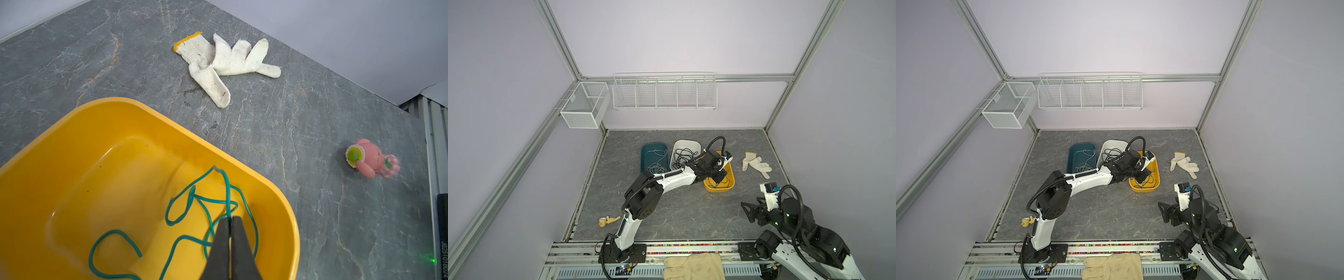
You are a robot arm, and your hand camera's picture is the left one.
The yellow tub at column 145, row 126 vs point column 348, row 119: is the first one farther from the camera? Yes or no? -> no
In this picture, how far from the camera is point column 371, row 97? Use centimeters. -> 32.8 centimeters
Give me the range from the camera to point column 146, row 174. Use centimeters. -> 19.8 centimeters
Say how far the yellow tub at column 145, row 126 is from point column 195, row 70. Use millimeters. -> 132 millimeters
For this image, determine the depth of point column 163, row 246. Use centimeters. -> 17.1 centimeters
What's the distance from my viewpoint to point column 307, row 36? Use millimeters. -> 377 millimeters
